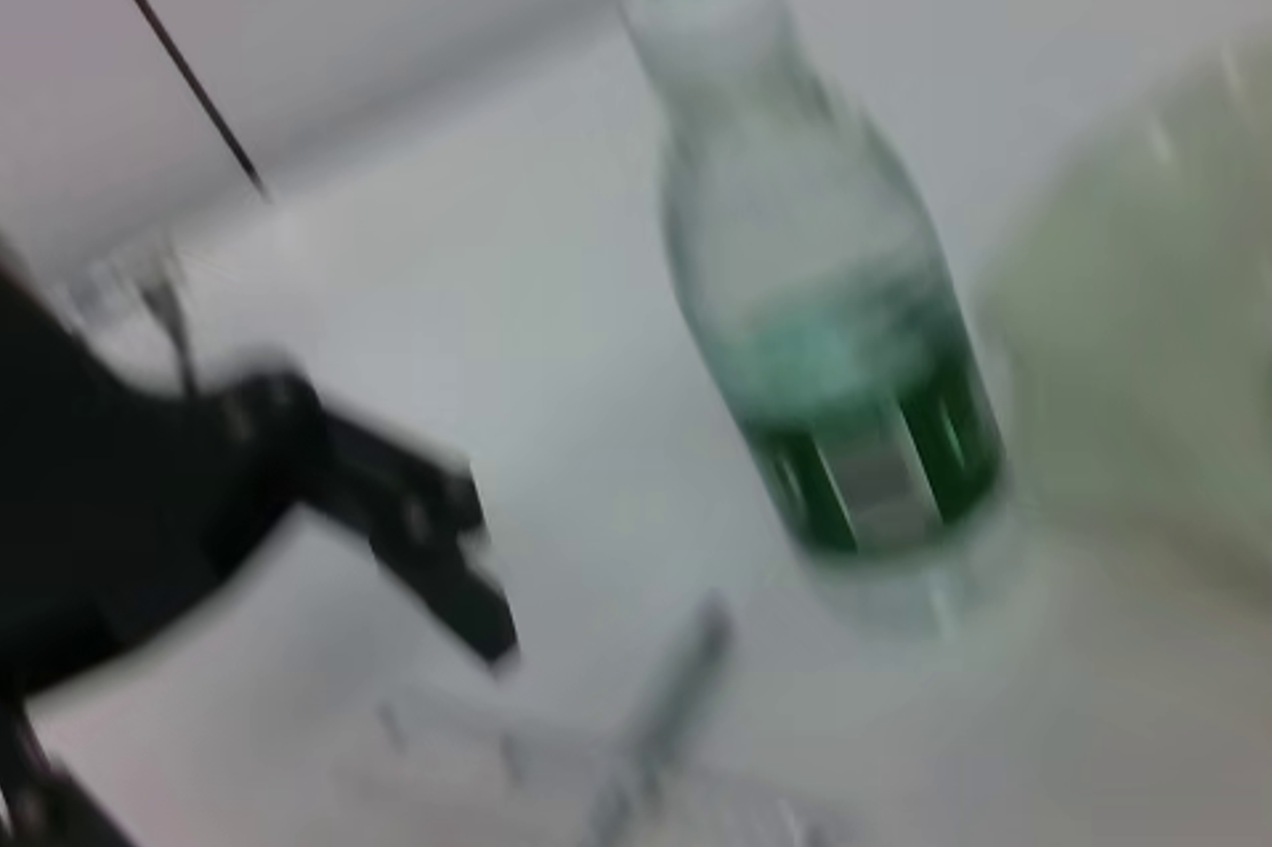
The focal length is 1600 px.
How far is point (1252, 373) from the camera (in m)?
0.422
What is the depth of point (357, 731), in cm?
43.8
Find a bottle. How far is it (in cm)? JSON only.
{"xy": [813, 282], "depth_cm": 33.8}
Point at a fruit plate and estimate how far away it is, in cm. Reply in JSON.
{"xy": [1143, 288], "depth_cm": 43.4}
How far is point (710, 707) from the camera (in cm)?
40.3
